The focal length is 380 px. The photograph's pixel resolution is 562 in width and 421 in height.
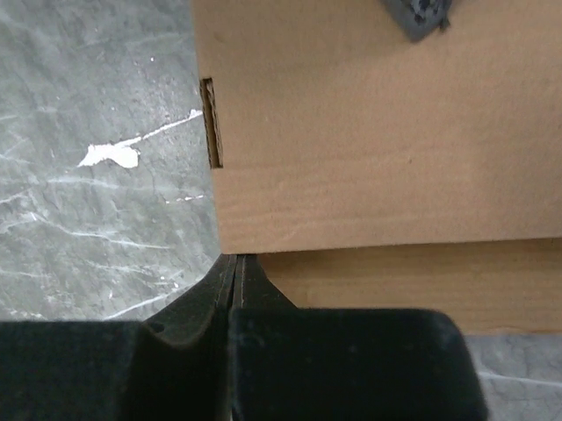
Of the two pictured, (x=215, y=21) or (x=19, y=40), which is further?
(x=19, y=40)

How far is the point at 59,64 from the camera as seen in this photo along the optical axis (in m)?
0.181

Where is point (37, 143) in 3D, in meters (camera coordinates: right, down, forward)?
(-0.127, -0.035, 0.190)

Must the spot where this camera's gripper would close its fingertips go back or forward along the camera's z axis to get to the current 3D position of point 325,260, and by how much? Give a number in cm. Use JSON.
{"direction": "forward", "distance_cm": 2.0}

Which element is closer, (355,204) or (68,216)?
(355,204)

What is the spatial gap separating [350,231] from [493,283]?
0.261 ft

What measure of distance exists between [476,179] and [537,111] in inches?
1.00

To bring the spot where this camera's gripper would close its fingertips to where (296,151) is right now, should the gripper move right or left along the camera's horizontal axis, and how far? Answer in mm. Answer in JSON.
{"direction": "right", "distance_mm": 21}

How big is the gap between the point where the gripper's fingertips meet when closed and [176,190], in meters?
0.058

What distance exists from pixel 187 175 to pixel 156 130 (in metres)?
0.027

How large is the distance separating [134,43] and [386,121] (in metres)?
0.126

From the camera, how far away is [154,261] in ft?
0.636

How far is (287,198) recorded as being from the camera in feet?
0.414

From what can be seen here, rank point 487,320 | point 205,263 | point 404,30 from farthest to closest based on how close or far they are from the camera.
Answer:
point 205,263 > point 487,320 > point 404,30

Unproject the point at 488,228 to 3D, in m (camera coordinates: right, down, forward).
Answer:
(0.065, 0.006, 0.124)

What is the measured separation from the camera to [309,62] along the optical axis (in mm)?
119

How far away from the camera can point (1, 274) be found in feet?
0.679

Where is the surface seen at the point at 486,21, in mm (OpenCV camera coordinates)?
(59, -55, 113)

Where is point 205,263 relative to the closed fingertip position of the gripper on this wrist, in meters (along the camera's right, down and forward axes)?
(-0.022, 0.009, 0.042)

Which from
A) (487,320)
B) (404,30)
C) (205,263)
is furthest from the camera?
(205,263)

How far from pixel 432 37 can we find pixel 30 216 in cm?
20.7

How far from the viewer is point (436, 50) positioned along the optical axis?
0.380 feet

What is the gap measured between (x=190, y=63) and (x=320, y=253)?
105mm

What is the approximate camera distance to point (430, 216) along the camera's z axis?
125 millimetres

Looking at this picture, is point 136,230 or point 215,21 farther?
point 136,230

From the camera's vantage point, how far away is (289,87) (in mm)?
121

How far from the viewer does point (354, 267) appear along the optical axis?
0.168 m
